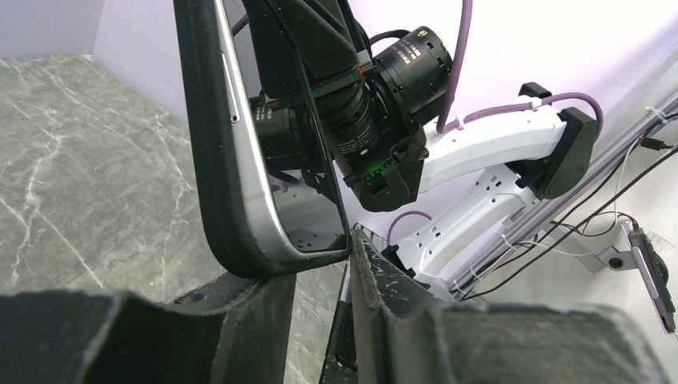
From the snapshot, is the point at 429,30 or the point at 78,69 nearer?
the point at 429,30

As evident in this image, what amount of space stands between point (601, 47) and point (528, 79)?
0.140 m

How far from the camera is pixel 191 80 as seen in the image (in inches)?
3.42

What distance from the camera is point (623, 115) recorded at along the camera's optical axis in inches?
28.01

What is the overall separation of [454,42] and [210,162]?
0.684 m

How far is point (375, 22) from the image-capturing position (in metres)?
0.655

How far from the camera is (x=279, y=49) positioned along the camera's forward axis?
16.0cm

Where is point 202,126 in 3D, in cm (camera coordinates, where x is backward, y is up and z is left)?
(-8.5, 1.6, 3.4)

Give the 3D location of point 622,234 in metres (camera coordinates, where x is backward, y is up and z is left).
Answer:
(-0.728, -0.091, -0.602)

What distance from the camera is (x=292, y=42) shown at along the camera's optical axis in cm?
15.6

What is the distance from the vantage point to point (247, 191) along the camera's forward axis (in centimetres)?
8.1

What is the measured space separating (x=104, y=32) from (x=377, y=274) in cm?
90.6

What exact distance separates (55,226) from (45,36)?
1.470 ft

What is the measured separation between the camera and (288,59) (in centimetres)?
16.4

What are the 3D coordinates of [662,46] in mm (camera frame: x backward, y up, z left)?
(-660, 278, -617)

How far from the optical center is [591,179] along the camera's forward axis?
0.675 metres

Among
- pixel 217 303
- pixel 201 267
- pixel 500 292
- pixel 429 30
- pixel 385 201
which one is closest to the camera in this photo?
pixel 217 303

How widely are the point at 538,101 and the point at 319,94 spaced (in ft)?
0.977

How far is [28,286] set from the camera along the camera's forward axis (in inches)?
13.80

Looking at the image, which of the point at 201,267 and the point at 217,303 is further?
the point at 201,267

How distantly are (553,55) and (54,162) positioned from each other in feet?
2.865

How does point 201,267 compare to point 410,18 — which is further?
point 410,18

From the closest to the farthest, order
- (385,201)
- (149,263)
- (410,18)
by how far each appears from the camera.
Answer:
(385,201)
(149,263)
(410,18)
